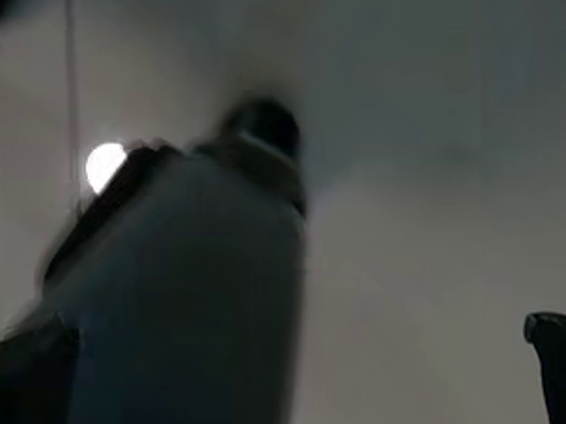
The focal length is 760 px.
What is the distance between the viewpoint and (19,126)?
619mm

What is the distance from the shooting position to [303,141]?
0.60 metres

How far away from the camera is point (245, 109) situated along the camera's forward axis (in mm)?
597

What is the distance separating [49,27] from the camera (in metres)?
0.60

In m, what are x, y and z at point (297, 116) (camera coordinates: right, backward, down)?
(0.012, -0.599, -0.075)

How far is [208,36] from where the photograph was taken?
586 millimetres

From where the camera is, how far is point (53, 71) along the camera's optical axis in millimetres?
608

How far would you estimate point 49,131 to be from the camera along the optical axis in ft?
2.03

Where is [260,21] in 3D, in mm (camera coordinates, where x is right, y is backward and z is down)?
(-17, -585, -147)

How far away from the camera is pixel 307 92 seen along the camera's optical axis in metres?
0.60

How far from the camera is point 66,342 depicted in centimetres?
10.4
